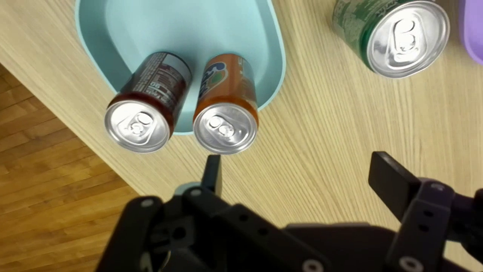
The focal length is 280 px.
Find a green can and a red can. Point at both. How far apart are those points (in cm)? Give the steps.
Green can: pixel (388, 37), depth ~ 19.2 cm
Red can: pixel (154, 92), depth ~ 22.7 cm
Gap across the image ~ 17.6 cm
Depth gap = 22.7 - 19.2 = 3.5 cm
Distance = sqrt(gap across the image**2 + depth gap**2) = sqrt(17.6**2 + 3.5**2) = 17.9 cm
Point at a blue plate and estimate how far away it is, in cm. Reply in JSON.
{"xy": [170, 30], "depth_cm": 28.4}
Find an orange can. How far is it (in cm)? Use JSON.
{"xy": [228, 98], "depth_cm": 21.9}
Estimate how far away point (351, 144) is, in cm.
36.9
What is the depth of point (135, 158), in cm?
38.3
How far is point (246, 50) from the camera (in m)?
0.296
